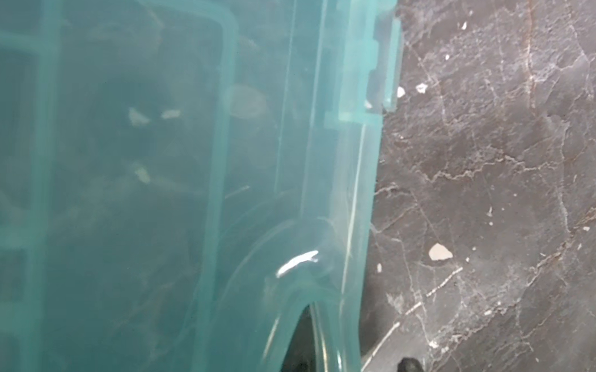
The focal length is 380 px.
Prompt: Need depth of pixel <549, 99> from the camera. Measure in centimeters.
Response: 11.5

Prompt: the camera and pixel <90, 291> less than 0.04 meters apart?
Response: no

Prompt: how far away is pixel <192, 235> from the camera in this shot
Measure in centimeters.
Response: 8.3

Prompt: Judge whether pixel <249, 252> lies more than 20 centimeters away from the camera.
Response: no

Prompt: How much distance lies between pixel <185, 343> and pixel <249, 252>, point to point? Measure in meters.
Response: 0.021

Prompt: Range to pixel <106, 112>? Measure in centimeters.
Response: 7.5

